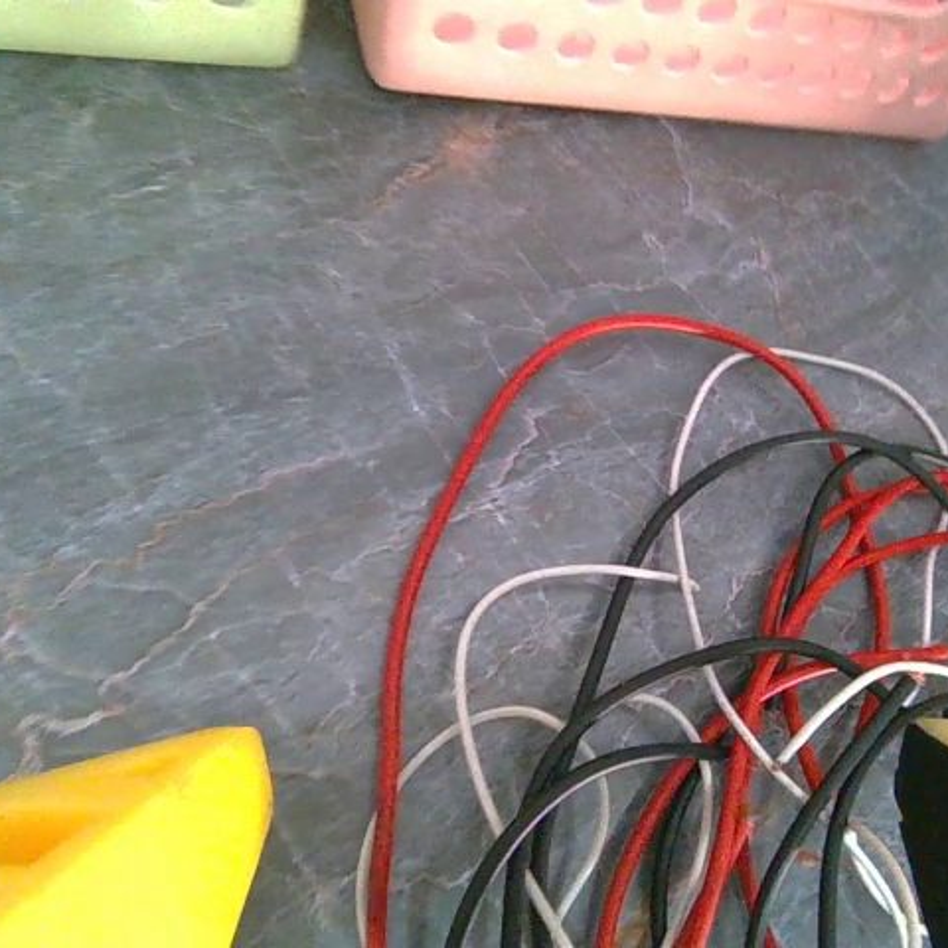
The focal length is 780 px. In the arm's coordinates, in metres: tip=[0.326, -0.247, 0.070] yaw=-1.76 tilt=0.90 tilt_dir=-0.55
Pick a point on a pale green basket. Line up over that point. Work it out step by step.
Pale green basket: at (178, 30)
Spot straight below the gripper: (457, 769)
Gap right in the image: about -0.069 m
Gap up in the image: about 0.143 m
Image right, in the arm's axes = (cos(yaw), sin(yaw)) = (cos(-1.76), sin(-1.76)) = (-0.188, -0.982)
Image up, in the arm's axes = (-sin(yaw), cos(yaw)) = (0.982, -0.188)
Move = gap right * image right + gap up * image up = -0.069 * (-0.188, -0.982) + 0.143 * (0.982, -0.188) = (0.153, 0.041) m
New position = tip + move = (0.326, -0.247) + (0.153, 0.041) = (0.479, -0.206) m
Length of the move = sqrt(0.153^2 + 0.041^2) = 0.158 m
Already lined up (within 0.02 m)? 0.158 >= 0.02, so no
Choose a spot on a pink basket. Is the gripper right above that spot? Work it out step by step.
Pink basket: at (885, 68)
Spot straight below the gripper: (457, 769)
Gap right in the image: about 0.102 m
Gap up in the image: about 0.178 m
Image right, in the arm's axes = (cos(yaw), sin(yaw)) = (cos(-1.76), sin(-1.76)) = (-0.188, -0.982)
Image up, in the arm's axes = (-sin(yaw), cos(yaw)) = (0.982, -0.188)
Move = gap right * image right + gap up * image up = 0.102 * (-0.188, -0.982) + 0.178 * (0.982, -0.188) = (0.156, -0.134) m
New position = tip + move = (0.326, -0.247) + (0.156, -0.134) = (0.482, -0.381) m
Length of the move = sqrt(0.156^2 + (-0.134)^2) = 0.206 m
Lined up (within 0.02 m)? 0.206 >= 0.02, so no
